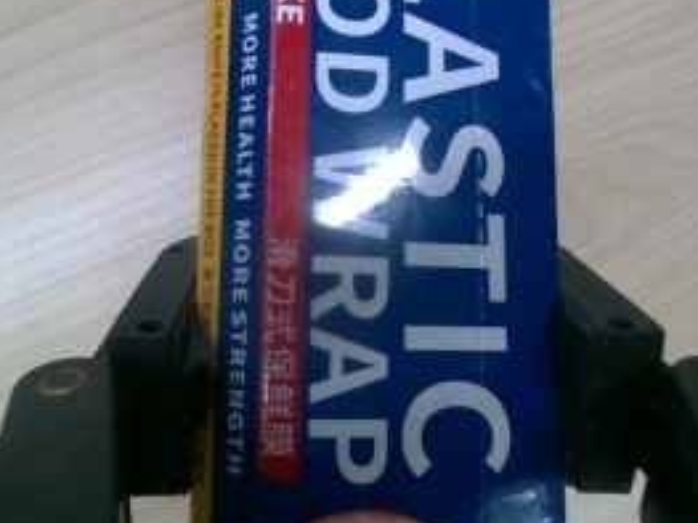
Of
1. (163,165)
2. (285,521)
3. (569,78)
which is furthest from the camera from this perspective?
(569,78)

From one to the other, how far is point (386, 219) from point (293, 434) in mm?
31

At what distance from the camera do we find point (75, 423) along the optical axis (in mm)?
59

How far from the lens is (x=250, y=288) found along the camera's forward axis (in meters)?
0.08

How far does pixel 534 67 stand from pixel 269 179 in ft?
0.14

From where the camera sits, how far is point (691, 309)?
0.720 ft

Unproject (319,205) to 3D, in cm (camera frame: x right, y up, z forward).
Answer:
(-0.4, 0.8, 7.8)

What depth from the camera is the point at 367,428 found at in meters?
0.07

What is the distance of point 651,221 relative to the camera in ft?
0.71

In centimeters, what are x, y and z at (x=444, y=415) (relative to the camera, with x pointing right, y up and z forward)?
(1.2, -2.0, 7.8)

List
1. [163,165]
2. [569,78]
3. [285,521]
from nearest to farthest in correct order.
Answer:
[285,521]
[163,165]
[569,78]

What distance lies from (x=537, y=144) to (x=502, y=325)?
27mm

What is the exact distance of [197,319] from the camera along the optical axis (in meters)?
0.08

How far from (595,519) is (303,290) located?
0.615 ft

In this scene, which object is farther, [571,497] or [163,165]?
[571,497]

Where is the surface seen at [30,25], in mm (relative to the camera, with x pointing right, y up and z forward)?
(-100, 74, 170)

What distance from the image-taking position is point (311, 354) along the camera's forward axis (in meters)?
0.07

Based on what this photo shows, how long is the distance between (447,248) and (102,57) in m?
0.15

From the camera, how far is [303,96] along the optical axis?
7.9 cm

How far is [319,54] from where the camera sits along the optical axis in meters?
0.08

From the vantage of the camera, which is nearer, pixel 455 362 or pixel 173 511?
pixel 455 362

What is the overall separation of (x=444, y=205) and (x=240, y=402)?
38mm
